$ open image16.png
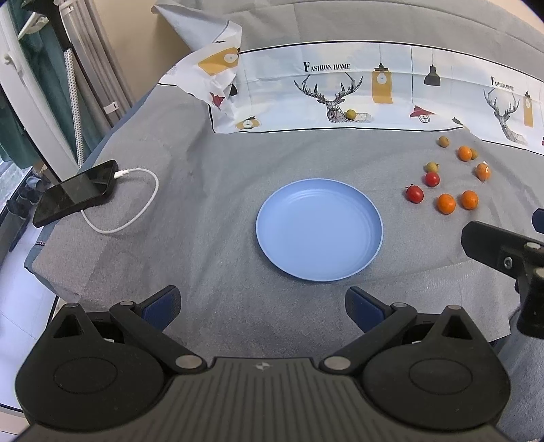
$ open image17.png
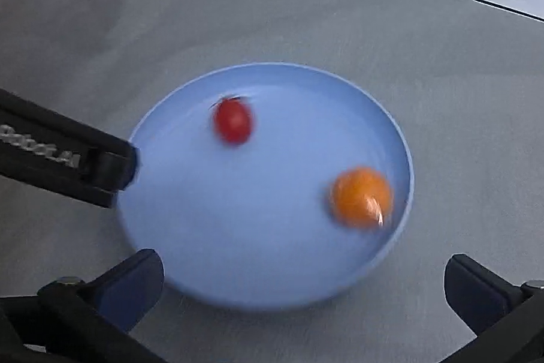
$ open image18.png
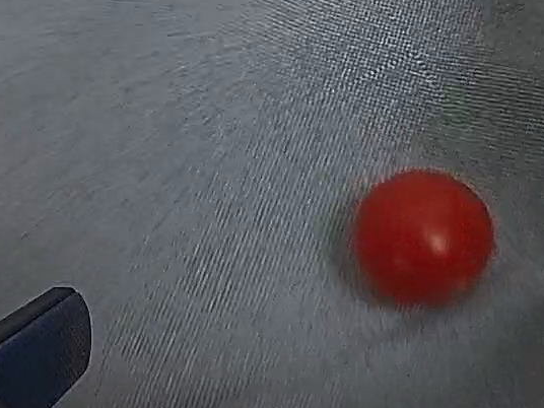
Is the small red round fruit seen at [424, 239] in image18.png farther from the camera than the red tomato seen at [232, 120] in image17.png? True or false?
false

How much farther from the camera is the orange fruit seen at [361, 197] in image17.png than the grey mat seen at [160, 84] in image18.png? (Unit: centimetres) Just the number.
7.2

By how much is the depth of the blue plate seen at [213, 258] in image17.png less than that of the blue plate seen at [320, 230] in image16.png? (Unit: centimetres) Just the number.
12.5

